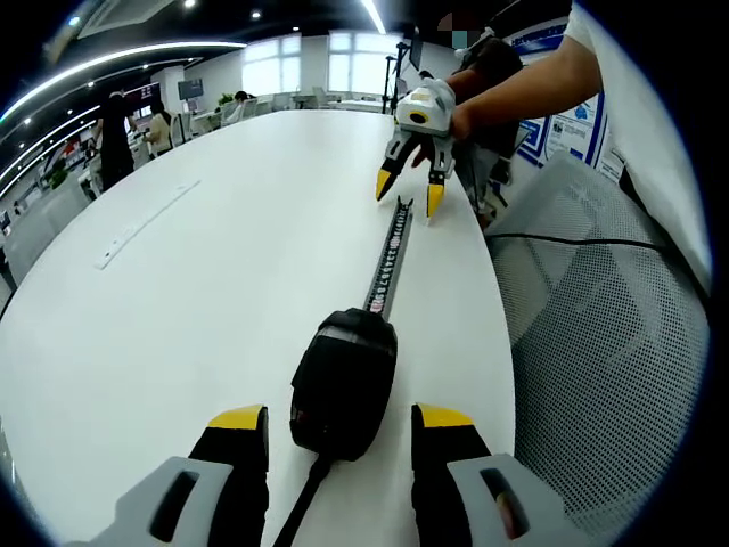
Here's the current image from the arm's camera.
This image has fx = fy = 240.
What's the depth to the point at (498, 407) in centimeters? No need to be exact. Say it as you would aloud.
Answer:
Sixteen centimetres.
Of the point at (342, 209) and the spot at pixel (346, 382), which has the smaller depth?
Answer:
The spot at pixel (346, 382).
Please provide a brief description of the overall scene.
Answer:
The photograph shows a large white table in a bright, open-plan office, viewed through a wide-angle lens. Several items rest on the tabletop, and a person at the upper right holds a gripper with yellow-tipped fingers. Other people, desks and windows are visible in the background.
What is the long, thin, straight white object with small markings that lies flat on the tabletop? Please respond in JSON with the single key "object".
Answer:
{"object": "ruler"}
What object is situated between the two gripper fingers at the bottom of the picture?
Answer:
A black tape measure
